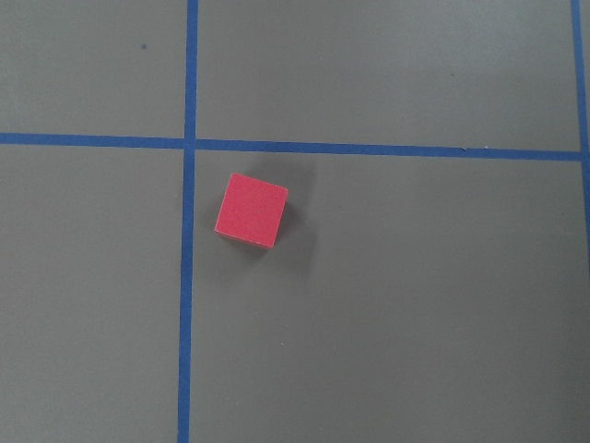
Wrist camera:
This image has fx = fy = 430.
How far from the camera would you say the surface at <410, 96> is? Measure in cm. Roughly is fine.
Approx. 43 cm.
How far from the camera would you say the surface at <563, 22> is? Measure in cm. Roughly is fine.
Approx. 45 cm.
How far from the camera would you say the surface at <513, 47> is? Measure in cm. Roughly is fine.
Approx. 45 cm.
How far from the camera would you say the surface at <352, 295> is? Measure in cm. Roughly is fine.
Approx. 41 cm.
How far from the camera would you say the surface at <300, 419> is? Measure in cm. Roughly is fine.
Approx. 39 cm.
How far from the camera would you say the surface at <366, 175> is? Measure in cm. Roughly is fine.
Approx. 42 cm.
